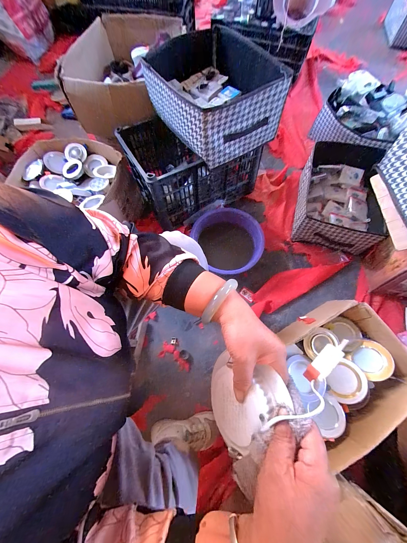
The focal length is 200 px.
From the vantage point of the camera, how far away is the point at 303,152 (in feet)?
3.65

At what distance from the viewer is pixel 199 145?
60.3cm

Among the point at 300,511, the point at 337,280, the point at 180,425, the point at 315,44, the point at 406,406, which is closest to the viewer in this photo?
the point at 300,511

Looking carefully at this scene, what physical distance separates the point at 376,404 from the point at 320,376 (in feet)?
1.15

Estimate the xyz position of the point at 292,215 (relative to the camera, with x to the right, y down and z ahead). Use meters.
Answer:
(0.424, -0.269, 0.948)

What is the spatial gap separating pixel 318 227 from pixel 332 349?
1.944ft

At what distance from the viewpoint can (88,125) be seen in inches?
36.49

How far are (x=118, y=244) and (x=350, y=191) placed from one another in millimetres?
1022

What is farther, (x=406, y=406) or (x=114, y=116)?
(x=114, y=116)

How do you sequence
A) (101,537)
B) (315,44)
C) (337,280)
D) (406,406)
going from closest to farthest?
(101,537) → (406,406) → (337,280) → (315,44)

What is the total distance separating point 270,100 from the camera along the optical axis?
0.56 metres

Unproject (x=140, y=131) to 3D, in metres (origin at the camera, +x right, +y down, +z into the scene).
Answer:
(-0.283, -0.630, 0.892)

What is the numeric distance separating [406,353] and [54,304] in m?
0.68

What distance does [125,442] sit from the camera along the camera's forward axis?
354mm

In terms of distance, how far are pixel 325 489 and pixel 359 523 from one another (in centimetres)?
25.2

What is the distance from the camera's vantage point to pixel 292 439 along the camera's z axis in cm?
19.6

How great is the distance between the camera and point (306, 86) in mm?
1285

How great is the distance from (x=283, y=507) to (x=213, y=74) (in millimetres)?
1118

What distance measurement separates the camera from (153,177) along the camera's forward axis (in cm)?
64.9

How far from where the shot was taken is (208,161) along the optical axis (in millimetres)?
633

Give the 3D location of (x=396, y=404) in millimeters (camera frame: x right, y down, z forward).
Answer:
(422, 291, 435)

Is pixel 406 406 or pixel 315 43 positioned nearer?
pixel 406 406

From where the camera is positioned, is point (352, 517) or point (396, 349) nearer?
point (352, 517)
